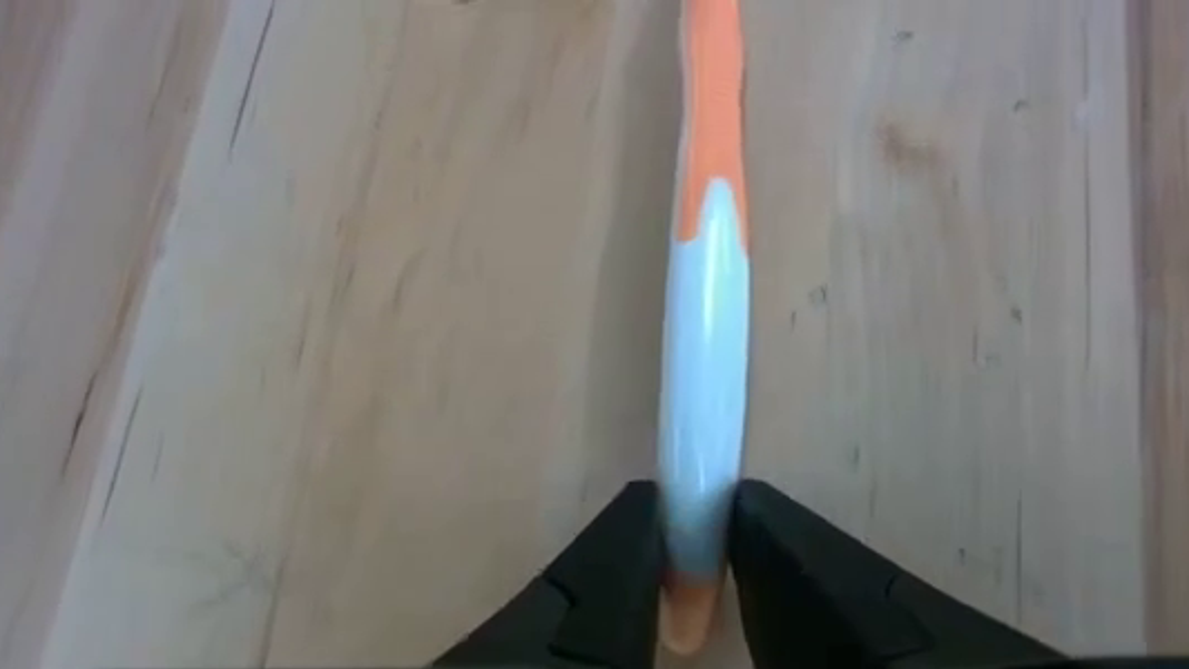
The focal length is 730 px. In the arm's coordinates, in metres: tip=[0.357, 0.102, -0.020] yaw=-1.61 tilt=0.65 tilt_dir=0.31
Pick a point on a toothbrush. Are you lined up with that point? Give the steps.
Toothbrush: pixel (708, 275)
Where the gripper would land, going straight down: (713, 516)
Gap right in the picture ≈ 0.004 m
Gap up in the picture ≈ 0.028 m
Picture right, in the arm's axes = (cos(yaw), sin(yaw)) = (cos(-1.61), sin(-1.61)) = (-0.039, -0.999)
Picture up, in the arm's axes = (-sin(yaw), cos(yaw)) = (0.999, -0.039)
Move = gap right × picture right + gap up × picture up = 0.004 × (-0.039, -0.999) + 0.028 × (0.999, -0.039) = (0.028, -0.005) m
Goal = tip + move = (0.357, 0.102) + (0.028, -0.005) = (0.385, 0.097) m
Distance to move = √(0.028² + (-0.005)²) = 0.028 m
Lined up (within 0.02 m)? 0.028 ≥ 0.02, so no
